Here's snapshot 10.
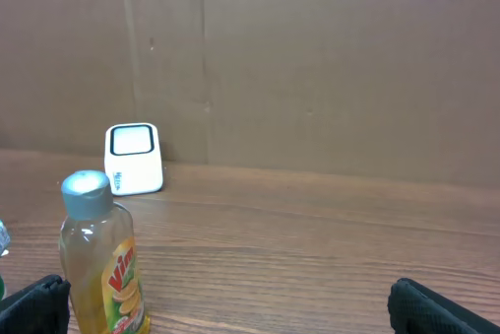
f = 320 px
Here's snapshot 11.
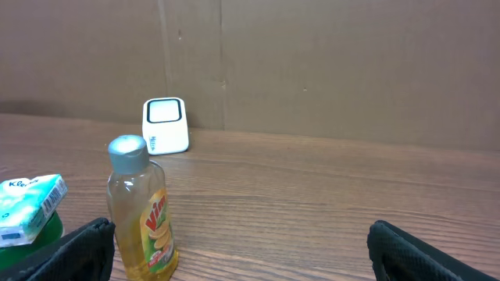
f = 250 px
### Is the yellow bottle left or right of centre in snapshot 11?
left

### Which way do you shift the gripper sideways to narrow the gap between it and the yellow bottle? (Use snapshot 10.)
left

